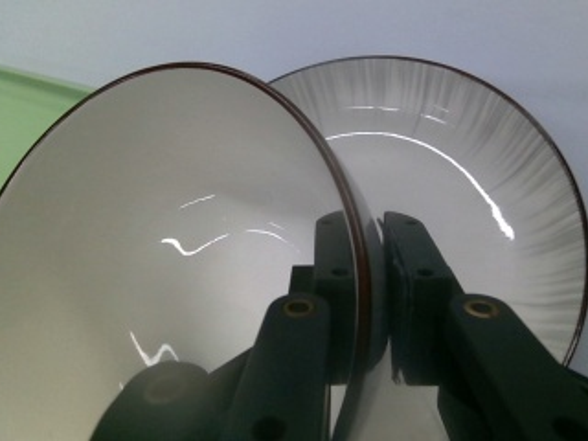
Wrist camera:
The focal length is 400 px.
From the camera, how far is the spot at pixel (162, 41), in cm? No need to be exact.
I'd estimate 31 cm.

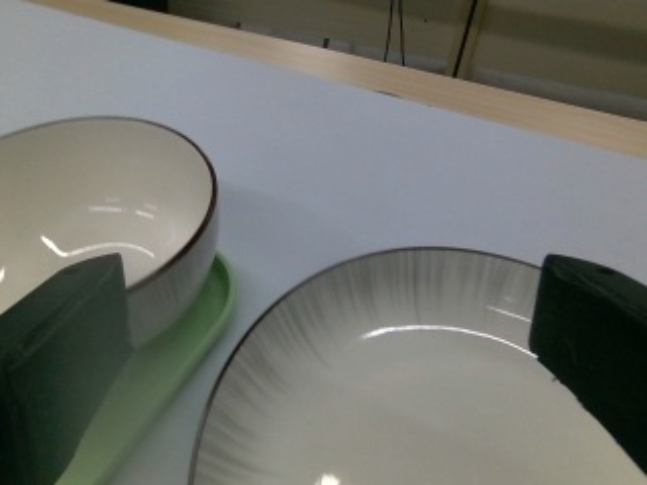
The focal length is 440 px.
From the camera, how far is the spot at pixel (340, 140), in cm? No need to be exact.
I'd estimate 32 cm.

